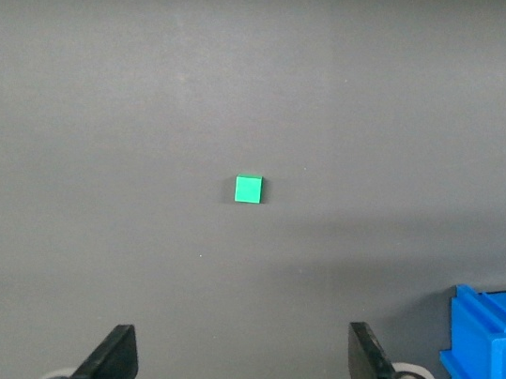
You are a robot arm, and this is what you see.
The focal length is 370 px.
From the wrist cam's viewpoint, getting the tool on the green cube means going up.
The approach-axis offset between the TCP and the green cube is 38 centimetres.
